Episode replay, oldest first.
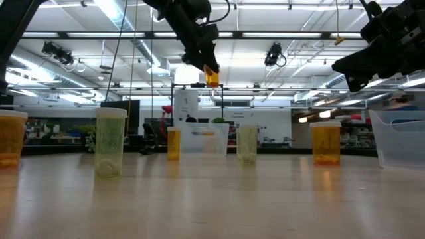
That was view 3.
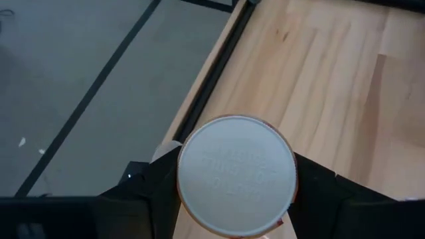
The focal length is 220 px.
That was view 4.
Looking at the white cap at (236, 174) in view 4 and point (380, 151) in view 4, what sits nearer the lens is the white cap at (236, 174) in view 4.
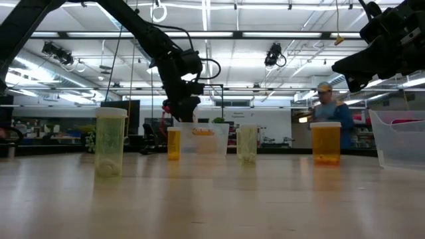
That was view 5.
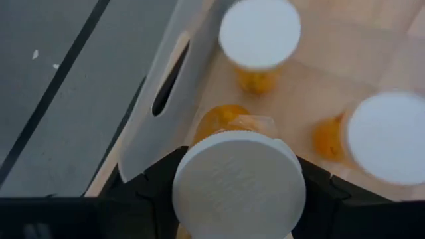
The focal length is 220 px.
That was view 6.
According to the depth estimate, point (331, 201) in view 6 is 6.2 cm from the camera.
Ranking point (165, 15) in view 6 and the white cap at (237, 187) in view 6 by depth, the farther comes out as point (165, 15) in view 6.
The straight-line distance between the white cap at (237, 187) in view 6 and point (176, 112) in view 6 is 13.0 cm.
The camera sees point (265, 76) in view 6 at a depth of 13.6 cm.
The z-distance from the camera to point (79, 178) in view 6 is 117.5 cm.
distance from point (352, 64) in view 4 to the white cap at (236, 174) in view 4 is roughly 40.0 cm
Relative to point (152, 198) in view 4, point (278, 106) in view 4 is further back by 30.4 cm.
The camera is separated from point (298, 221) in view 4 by 8.4 cm.
